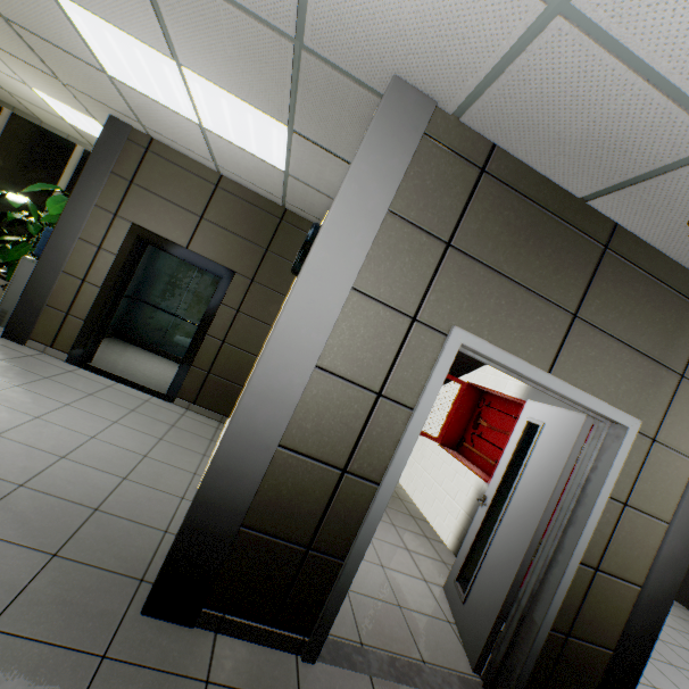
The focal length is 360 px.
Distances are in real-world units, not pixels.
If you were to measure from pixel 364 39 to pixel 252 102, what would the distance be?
1435 millimetres

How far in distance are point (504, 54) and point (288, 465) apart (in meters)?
2.33

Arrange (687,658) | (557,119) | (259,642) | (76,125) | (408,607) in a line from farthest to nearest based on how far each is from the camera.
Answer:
(76,125)
(687,658)
(408,607)
(259,642)
(557,119)

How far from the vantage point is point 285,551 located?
2154 mm

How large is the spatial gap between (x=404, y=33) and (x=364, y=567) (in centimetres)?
397

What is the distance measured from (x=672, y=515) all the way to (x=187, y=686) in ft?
10.8

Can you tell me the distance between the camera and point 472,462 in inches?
198

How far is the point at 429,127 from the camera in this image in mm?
2116

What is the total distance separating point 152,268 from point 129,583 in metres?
6.61

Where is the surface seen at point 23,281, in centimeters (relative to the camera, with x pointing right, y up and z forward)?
(-453, 89, 510)

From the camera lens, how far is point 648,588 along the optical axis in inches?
105

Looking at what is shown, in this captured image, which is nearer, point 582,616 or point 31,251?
point 582,616

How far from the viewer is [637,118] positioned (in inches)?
65.1

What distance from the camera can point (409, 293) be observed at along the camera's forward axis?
7.13ft

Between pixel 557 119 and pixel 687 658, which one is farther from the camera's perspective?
pixel 687 658

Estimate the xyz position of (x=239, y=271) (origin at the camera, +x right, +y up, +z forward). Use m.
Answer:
(-1.54, 1.08, 5.31)

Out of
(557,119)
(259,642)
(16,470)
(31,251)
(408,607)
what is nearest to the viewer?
(557,119)

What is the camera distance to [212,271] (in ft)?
17.1

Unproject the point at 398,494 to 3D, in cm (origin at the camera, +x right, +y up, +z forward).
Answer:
(88, -242, 595)

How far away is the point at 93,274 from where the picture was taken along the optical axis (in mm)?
4950

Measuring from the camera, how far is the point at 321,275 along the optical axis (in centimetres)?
203

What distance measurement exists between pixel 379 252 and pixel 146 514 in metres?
2.58

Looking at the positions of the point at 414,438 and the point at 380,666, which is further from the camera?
the point at 380,666
